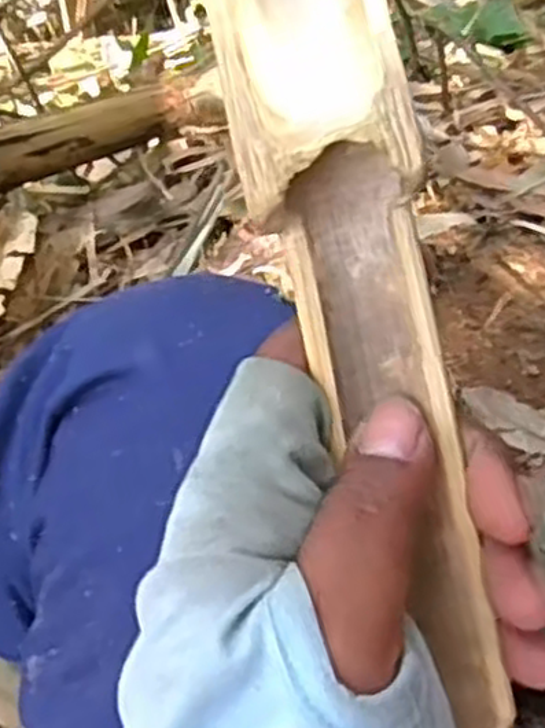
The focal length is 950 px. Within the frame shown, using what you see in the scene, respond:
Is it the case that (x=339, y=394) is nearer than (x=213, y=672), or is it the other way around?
(x=213, y=672)

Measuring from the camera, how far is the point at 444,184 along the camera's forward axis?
1.007 m

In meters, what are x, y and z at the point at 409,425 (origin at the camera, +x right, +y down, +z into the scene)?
(0.033, 0.014, 0.226)

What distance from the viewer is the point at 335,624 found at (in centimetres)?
19.6

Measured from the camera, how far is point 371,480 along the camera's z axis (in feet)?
0.718

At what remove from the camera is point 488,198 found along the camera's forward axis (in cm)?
99.2

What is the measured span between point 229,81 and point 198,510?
9.4cm

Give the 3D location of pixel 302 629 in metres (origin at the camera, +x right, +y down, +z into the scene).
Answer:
(0.006, 0.051, 0.194)

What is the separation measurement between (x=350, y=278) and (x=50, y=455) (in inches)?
6.25

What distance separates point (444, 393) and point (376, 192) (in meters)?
0.051

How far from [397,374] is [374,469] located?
0.96 inches

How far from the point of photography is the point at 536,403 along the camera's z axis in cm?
83.7

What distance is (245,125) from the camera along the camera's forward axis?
20.5cm

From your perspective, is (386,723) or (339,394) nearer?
(386,723)

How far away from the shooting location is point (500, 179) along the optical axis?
1.002 m

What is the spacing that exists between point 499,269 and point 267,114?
0.756 metres

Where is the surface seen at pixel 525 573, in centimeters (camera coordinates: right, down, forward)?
(5.9, 4.8, 22.7)

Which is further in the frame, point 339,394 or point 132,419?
point 132,419

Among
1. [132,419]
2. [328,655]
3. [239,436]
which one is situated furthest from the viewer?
[132,419]

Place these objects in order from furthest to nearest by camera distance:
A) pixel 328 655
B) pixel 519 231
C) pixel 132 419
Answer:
1. pixel 519 231
2. pixel 132 419
3. pixel 328 655

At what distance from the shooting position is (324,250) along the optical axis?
225 millimetres

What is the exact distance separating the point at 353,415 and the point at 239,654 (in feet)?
0.211

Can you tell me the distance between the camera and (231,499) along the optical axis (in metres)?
0.212
